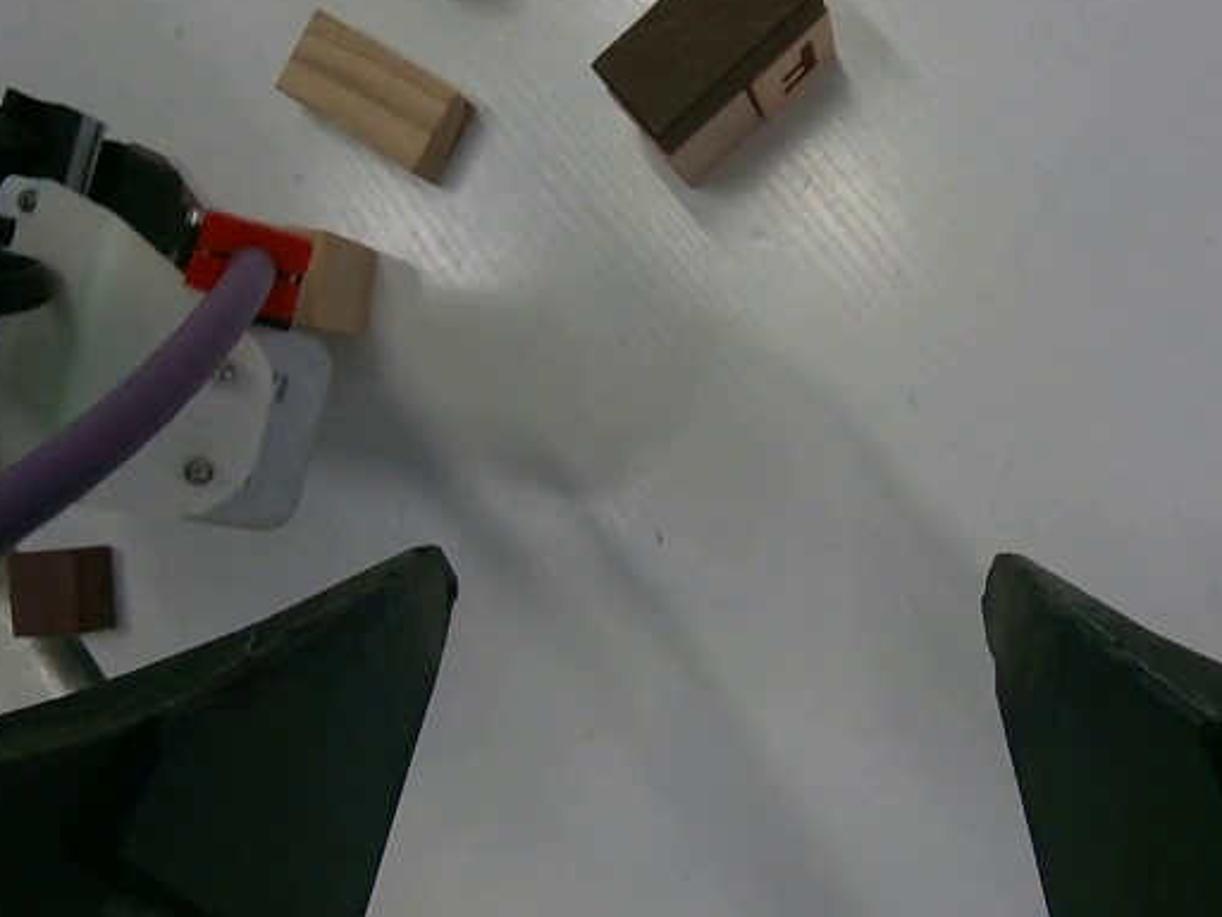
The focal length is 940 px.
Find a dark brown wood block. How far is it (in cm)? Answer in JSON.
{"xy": [63, 593], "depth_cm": 32.1}
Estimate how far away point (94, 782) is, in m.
0.071
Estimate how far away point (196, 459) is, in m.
0.183
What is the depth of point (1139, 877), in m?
0.090
